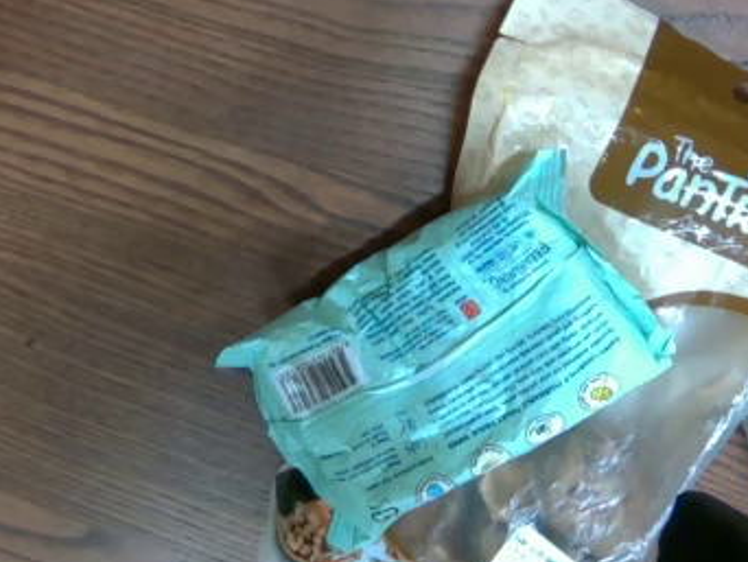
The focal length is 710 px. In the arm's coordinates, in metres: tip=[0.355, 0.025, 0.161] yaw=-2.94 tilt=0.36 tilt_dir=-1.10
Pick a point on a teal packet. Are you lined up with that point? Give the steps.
Teal packet: pixel (482, 333)
Where the gripper would land: (349, 333)
Error right in the picture ≈ 0.040 m
Error up in the picture ≈ 0.003 m
Picture right, in the arm's axes = (cos(yaw), sin(yaw)) = (cos(-2.94), sin(-2.94)) = (-0.980, -0.200)
Picture up, in the arm's axes = (-sin(yaw), cos(yaw)) = (0.200, -0.980)
Move = error right * picture right + error up * picture up = 0.040 * (-0.980, -0.200) + 0.003 * (0.200, -0.980) = (-0.039, -0.011) m
Target = tip + move = (0.355, 0.025) + (-0.039, -0.011) = (0.316, 0.014) m
Length of the move = sqrt((-0.039)^2 + (-0.011)^2) = 0.041 m
Lined up (within 0.02 m)? 0.041 >= 0.02, so no
